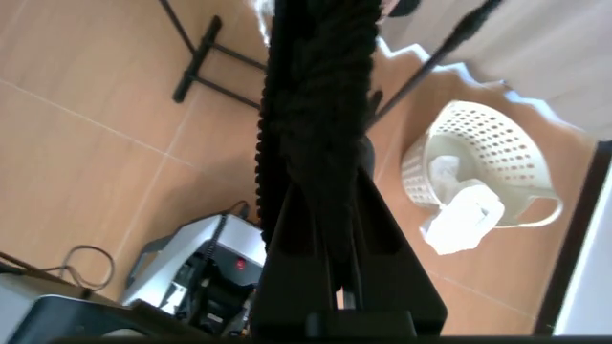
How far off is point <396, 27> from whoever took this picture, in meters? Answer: ~1.21 meters
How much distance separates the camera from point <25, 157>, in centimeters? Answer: ~123 centimeters
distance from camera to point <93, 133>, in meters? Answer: ~1.27 meters
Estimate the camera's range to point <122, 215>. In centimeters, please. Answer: ~125 centimeters
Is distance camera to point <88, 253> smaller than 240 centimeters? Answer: yes
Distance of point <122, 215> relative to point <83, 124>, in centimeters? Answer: ~41 centimeters
